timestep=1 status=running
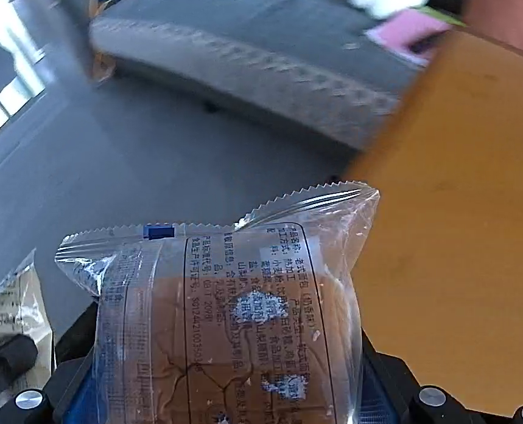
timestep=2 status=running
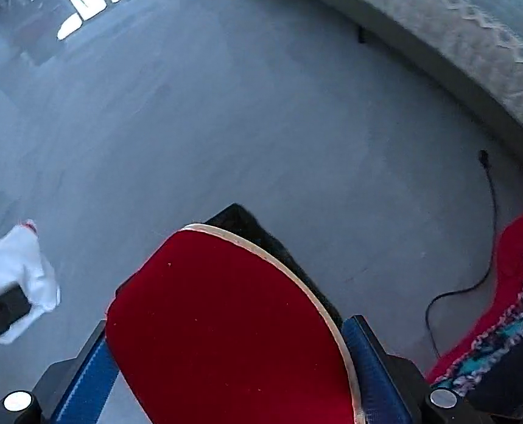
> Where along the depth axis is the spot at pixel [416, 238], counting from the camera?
33.8 inches.
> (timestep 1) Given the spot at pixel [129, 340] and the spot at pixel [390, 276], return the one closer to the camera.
The spot at pixel [129, 340].
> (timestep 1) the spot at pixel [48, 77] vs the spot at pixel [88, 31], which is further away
The spot at pixel [48, 77].
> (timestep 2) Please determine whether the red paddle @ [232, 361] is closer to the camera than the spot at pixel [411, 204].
Yes.
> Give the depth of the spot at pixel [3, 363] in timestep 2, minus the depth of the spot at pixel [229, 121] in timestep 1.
-17.5 inches.
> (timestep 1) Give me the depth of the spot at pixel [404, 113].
12.4 inches.
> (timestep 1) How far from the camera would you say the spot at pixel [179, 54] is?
40.0 inches.
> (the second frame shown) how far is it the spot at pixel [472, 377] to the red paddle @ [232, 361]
16.6 inches.
